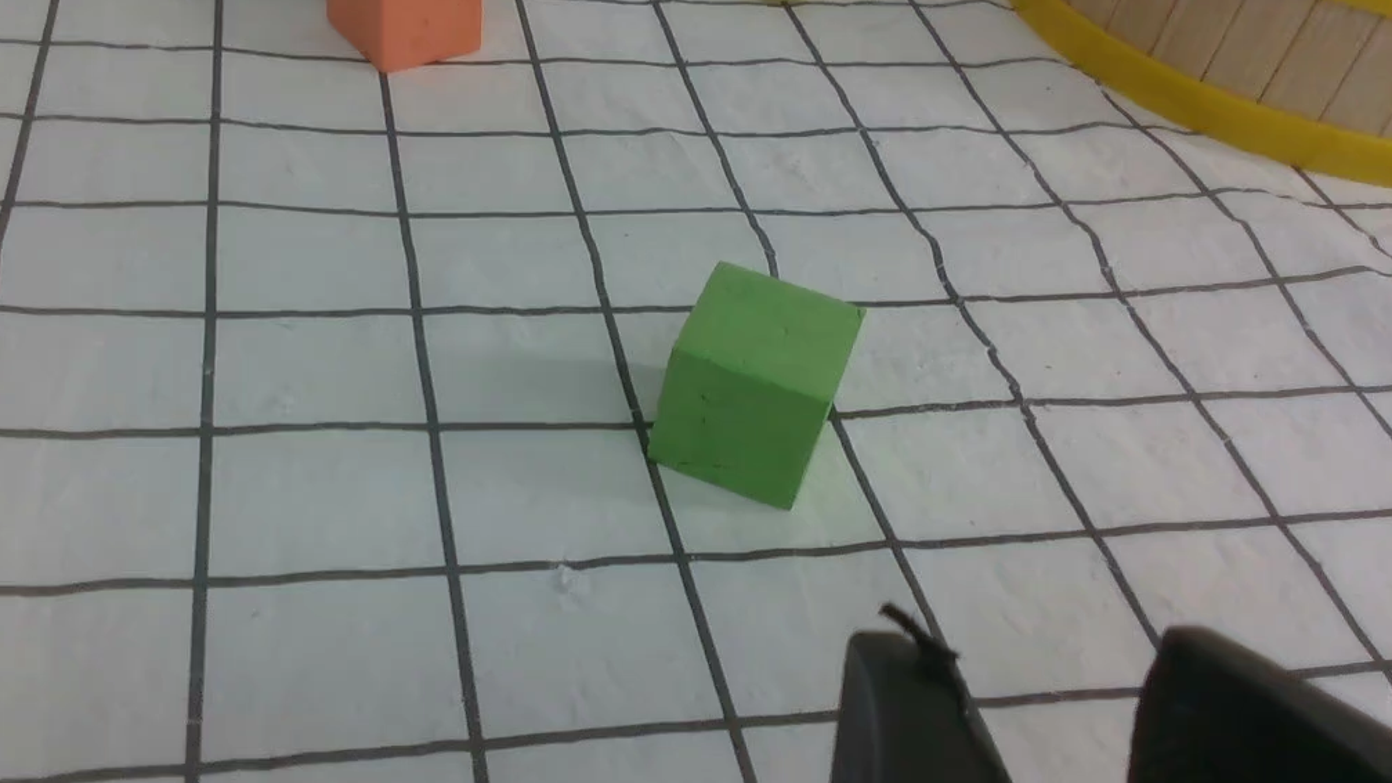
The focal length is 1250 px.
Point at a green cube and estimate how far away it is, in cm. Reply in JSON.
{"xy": [763, 346], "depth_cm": 26.4}
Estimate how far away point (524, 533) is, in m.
0.261
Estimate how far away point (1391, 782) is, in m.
0.090
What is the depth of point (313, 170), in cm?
34.5
